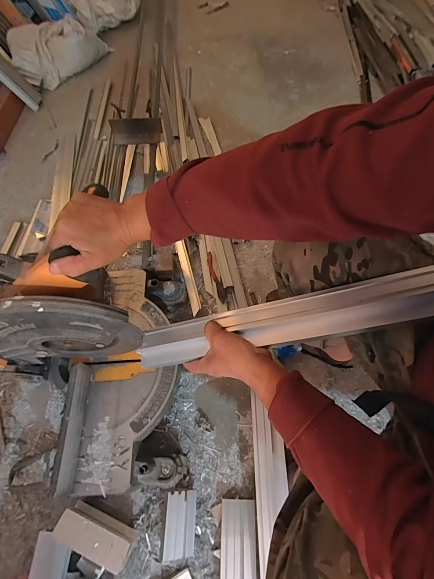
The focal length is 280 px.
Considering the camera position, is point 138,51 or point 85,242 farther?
point 138,51

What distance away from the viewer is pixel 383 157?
20.4 centimetres

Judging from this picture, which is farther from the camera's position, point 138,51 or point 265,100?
point 138,51

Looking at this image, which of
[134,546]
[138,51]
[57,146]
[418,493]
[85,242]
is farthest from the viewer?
[138,51]

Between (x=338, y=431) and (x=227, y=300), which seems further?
(x=227, y=300)

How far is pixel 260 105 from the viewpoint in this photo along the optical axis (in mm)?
1275

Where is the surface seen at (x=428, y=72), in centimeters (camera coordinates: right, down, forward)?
(91.7, -94.4, 123.6)

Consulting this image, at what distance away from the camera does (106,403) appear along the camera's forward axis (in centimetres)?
59.3

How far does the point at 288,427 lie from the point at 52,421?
50.2cm

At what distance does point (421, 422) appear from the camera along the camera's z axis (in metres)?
0.314

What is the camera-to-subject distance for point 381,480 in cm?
26.6

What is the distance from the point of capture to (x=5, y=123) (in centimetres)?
118.0

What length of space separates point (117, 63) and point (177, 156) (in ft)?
2.563

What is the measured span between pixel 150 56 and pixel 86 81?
0.369 metres

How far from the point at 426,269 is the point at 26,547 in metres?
0.892

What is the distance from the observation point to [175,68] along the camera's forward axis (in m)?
1.501

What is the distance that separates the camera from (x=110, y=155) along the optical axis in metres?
1.040

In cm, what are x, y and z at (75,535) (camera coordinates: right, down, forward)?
(-25.9, 45.2, 52.2)

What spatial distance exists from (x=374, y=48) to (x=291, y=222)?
1740mm

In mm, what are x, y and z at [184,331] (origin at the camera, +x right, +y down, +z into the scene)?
(-53, 69, 465)

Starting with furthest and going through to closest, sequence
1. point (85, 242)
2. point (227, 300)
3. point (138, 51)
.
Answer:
1. point (138, 51)
2. point (227, 300)
3. point (85, 242)

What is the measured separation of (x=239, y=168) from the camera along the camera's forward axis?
0.939ft

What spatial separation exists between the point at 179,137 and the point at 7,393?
1.066m
